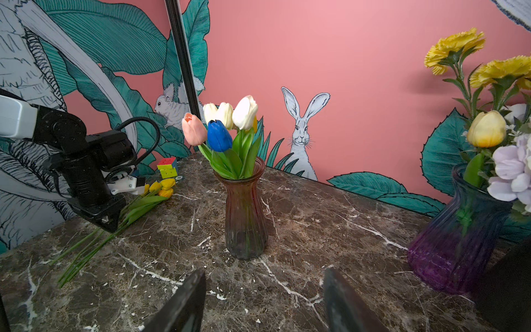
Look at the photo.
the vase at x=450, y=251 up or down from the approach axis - down
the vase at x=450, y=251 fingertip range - 426 millimetres
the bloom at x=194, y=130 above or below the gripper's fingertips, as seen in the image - above
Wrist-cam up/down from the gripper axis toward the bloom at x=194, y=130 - up
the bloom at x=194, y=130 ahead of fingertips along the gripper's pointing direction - 204 millimetres
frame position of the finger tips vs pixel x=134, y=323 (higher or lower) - higher
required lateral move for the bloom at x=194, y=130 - left
